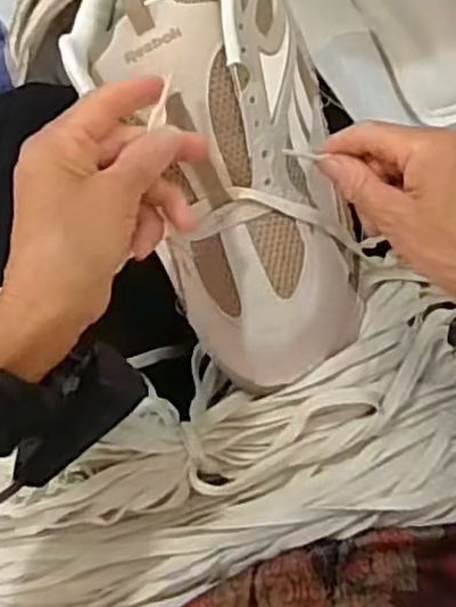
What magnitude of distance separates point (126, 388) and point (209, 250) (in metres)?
0.09

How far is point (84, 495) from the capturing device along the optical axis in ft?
1.36

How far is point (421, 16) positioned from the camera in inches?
19.02

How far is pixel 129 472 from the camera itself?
408 millimetres

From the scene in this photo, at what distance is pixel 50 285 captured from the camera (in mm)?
308

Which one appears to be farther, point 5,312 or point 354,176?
point 354,176

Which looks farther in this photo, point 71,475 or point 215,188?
point 71,475

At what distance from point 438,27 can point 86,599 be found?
1.346 ft

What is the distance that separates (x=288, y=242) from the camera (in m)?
0.39

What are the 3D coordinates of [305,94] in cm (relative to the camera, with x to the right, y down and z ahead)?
(4.6, -12.3, 42.3)

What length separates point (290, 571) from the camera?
395 mm

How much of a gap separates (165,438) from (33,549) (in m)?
0.10

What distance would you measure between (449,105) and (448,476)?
25.5 cm

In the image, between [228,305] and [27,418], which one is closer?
[27,418]

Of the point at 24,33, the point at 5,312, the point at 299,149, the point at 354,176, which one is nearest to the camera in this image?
the point at 5,312

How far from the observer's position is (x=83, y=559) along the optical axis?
41.7 cm

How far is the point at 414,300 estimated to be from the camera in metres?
0.45

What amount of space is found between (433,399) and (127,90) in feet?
0.77

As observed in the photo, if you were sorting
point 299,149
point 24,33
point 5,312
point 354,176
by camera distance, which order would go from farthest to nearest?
point 24,33
point 299,149
point 354,176
point 5,312

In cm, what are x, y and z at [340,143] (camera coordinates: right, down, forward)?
(5.8, -8.2, 36.9)

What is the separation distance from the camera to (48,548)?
42.2cm

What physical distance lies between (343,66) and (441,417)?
0.23 m

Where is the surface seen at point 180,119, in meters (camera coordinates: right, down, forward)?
(-0.025, -0.096, 0.376)
